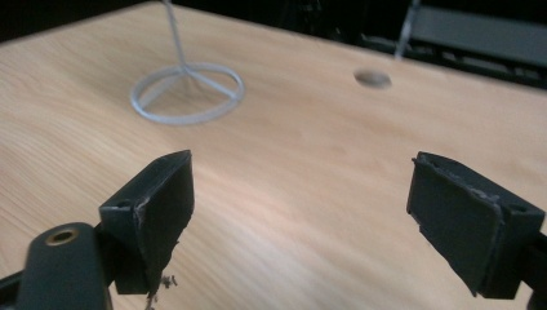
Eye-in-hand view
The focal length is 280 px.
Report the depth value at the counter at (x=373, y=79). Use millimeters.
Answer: 392 mm
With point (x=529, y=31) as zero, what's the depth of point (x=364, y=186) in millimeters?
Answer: -989 mm
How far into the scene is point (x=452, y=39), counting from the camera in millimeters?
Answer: 1409 mm
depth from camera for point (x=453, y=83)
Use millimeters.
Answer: 389 mm
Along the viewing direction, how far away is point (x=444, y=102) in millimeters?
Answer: 352 mm
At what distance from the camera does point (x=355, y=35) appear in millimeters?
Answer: 1791 mm
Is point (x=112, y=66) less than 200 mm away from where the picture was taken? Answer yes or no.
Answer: No
